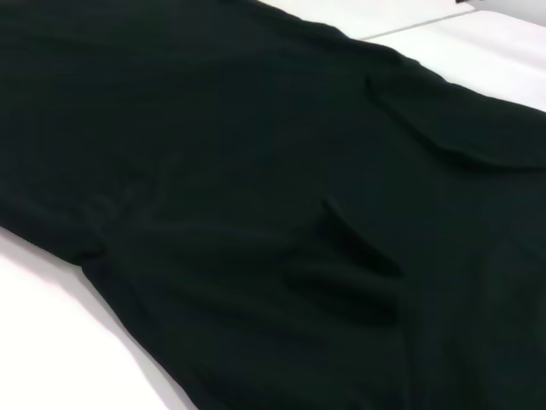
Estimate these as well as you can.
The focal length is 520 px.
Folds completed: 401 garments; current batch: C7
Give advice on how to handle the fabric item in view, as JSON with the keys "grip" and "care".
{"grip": "pinch an edge or a raised fold", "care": "lift slowly and smooth out the creases"}
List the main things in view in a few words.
dark garment, white surface
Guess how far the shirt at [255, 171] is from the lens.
38.0 cm
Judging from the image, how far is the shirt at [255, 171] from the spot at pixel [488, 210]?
17.0 cm
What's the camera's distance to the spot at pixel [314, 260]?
30.6 cm
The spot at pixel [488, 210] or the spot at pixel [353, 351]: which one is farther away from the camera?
The spot at pixel [488, 210]
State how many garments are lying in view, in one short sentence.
There is one garment in view.
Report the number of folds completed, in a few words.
401 garments
